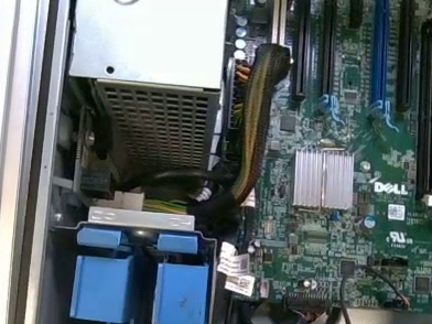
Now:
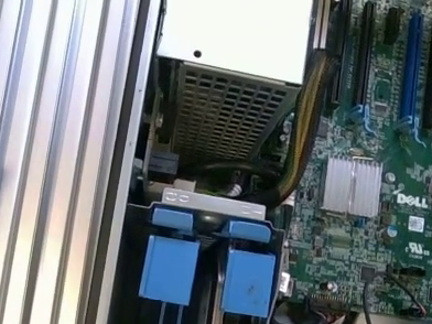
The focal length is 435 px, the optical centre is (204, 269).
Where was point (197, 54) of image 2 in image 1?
[110, 70]
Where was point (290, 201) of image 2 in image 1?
[250, 202]
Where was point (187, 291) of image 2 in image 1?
[119, 309]
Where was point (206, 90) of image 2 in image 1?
[131, 103]
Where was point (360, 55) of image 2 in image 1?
[325, 43]
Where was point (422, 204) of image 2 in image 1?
[402, 191]
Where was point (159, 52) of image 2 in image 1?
[70, 72]
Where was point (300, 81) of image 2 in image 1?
[218, 84]
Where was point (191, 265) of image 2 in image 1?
[121, 282]
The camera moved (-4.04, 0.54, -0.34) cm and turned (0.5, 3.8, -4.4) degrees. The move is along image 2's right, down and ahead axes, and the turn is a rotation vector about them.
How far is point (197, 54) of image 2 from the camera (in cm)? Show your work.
Same point in image 1: (110, 70)
Lens distortion: small
Without the rotation = (110, 70) rotated by (-0.5, -3.8, 4.4) degrees = (96, 64)
Disparity in x = 96 − 197 = -101 px
Pixels from centre = 96 − 204 = -108 px
Depth = (focal length × move right − pixels from centre × move ahead) / disparity = (435 × (-4.04) − (-108) × (-0.34)) / (-101) = (-1757.4 − 36.72) / (-101) = -1794.12 / (-101) = 17.8 cm
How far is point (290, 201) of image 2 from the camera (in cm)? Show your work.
Same point in image 1: (250, 202)
Lens distortion: small
Without the rotation = (250, 202) rotated by (-0.5, -3.8, 4.4) degrees = (226, 209)
Disparity in x = 226 − 290 = -64 px
Pixels from centre = 226 − 204 = 22 px
Depth = (focal length × move right − pixels from centre × move ahead) / disparity = (435 × (-4.04) − 22 × (-0.34)) / (-64) = (-1757.4 − (-7.48)) / (-64) = -1749.92 / (-64) = 27.3 cm
